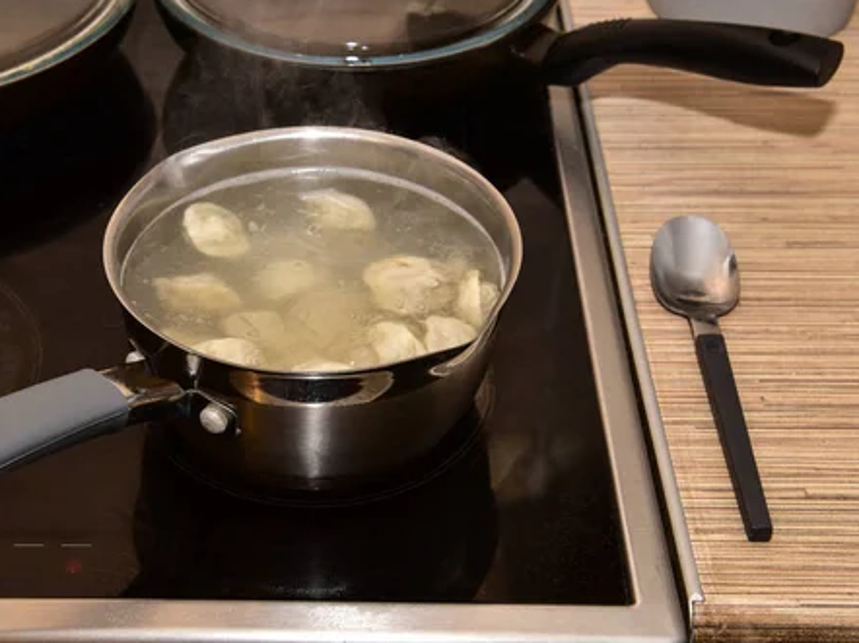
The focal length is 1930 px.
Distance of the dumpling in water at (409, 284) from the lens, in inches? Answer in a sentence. That's 30.8 inches.
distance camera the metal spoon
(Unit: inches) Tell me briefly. 32.1 inches or so.
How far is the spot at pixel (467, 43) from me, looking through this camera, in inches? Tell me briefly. Looks like 34.7 inches.
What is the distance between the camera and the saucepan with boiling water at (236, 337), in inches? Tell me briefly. Somewhere near 29.9 inches.
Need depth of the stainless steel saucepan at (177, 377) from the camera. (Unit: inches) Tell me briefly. Depth: 28.0 inches.
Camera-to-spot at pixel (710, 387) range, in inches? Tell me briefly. Close to 30.5 inches.
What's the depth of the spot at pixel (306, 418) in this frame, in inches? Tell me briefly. Looks like 27.7 inches.
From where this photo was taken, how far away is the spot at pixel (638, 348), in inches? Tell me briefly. Maybe 31.5 inches.
